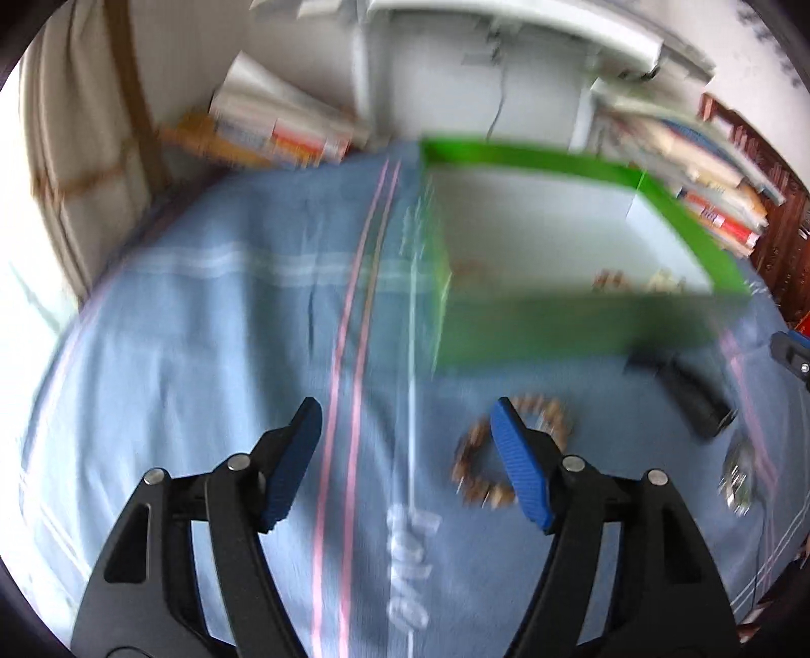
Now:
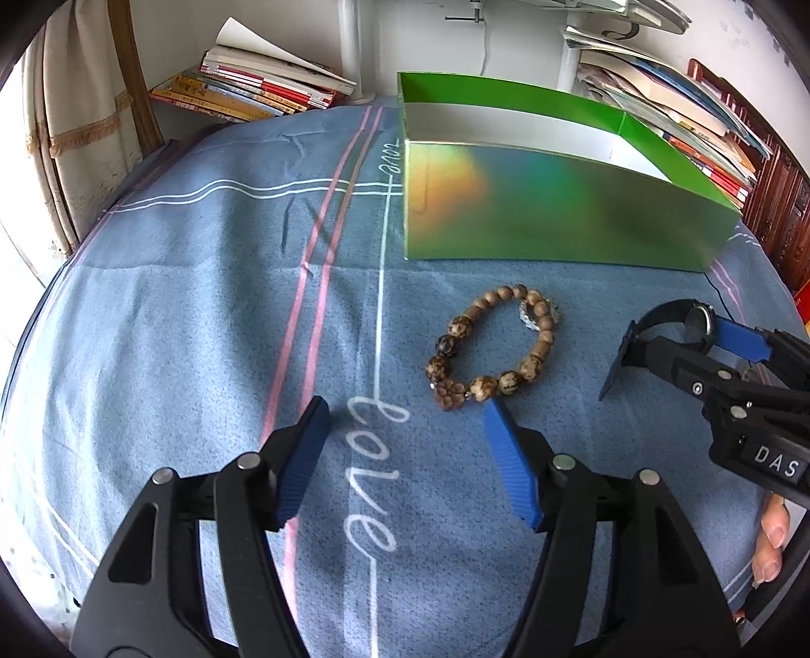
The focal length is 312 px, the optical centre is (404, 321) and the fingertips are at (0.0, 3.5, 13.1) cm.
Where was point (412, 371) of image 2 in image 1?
[443, 482]
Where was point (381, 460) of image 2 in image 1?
[417, 556]
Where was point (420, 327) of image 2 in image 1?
[449, 442]
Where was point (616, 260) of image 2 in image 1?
[628, 349]
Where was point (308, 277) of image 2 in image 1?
[340, 383]
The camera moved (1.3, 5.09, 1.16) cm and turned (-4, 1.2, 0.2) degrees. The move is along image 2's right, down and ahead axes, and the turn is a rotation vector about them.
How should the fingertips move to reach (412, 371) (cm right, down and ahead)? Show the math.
In image 1: (443, 482)
Lens distortion: too large to triangulate
Depth ≈ 13.5 cm
Right of the camera = (x − centre x) × depth / focal length = (412 − 404) × 13.5 / 312 = 0.3 cm
Down from the camera = (y − centre y) × depth / focal length = (371 − 321) × 13.5 / 312 = 2.2 cm
From the fingertips = (right, down, depth) − fingertips = (0.3, 2.2, 13.5) − (0.0, 3.5, 13.1) = (0.3, -1.3, 0.4) cm
Is that point where the fingertips would close? maybe
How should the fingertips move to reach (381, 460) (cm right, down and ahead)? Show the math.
In image 1: (417, 556)
Lens distortion: too large to triangulate
Depth ≈ 11.3 cm
Right of the camera ≈ -0.9 cm
Down from the camera ≈ 5.4 cm
From the fingertips = (right, down, depth) − fingertips = (-0.9, 5.4, 11.3) − (0.0, 3.5, 13.1) = (-0.9, 1.9, -1.8) cm
Is that point where the fingertips would close? maybe
